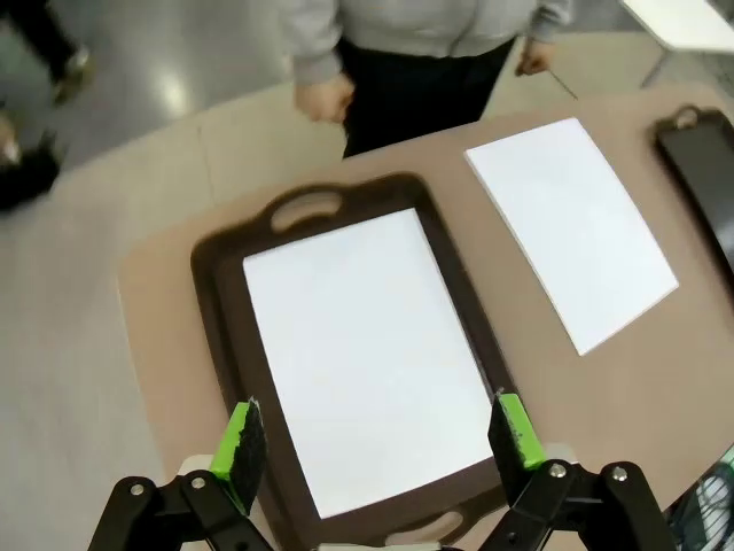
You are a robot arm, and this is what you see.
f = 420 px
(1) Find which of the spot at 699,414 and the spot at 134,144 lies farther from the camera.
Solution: spot at 134,144
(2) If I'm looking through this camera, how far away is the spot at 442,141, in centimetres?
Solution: 52.8
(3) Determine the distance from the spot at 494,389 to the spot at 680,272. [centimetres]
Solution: 34.8
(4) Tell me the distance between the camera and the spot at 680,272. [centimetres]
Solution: 47.7
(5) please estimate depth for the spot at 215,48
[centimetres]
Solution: 181.4
